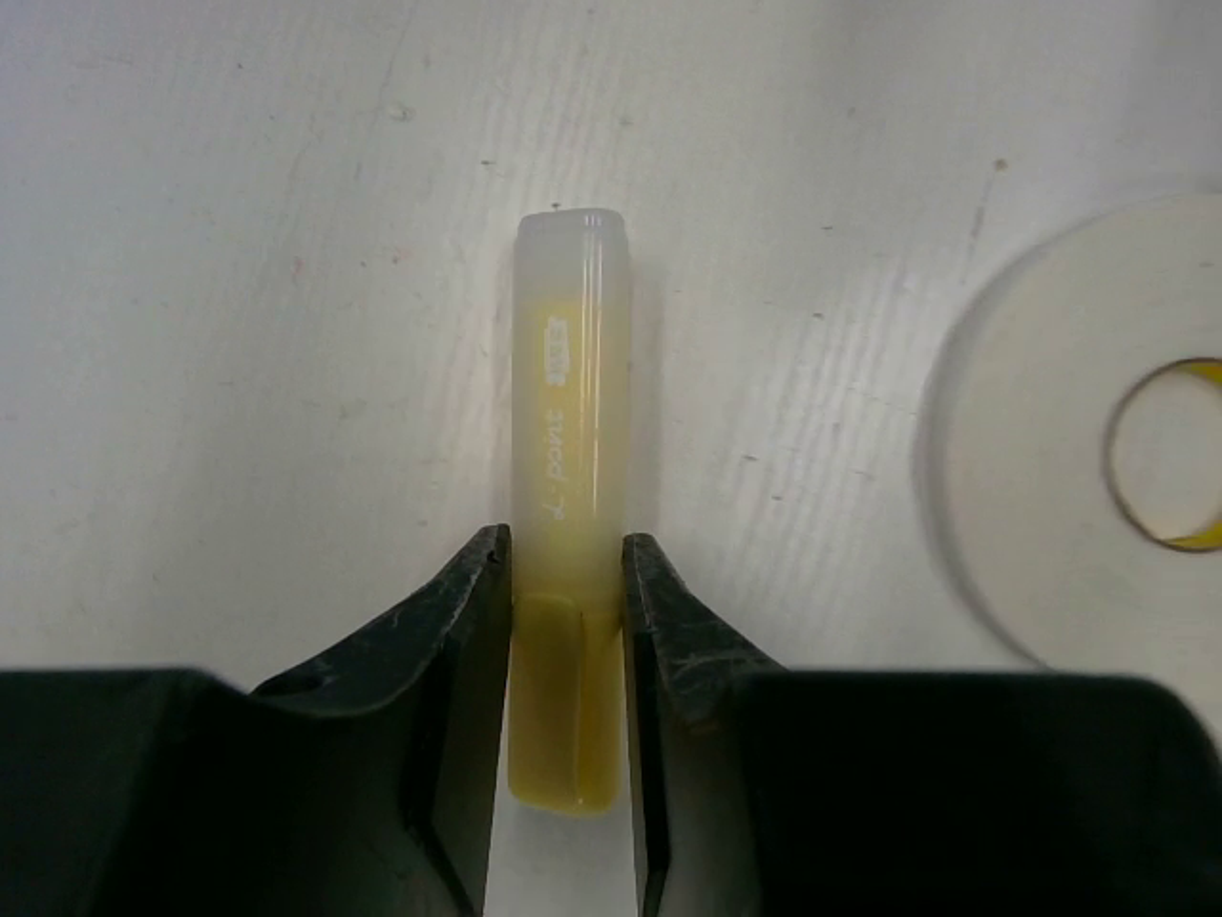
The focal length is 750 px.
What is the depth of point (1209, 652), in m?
0.160
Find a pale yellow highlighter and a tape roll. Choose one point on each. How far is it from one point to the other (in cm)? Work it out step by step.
Pale yellow highlighter: at (571, 440), depth: about 14.3 cm
Tape roll: at (1068, 447), depth: about 15.8 cm
Difference in the image plane: about 10.5 cm
Depth difference = 15.8 - 14.3 = 1.5 cm
Distance = sqrt(difference in the image plane^2 + depth difference^2) = sqrt(10.5^2 + 1.5^2) = 10.6 cm
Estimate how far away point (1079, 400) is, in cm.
15.7
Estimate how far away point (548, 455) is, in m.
0.145
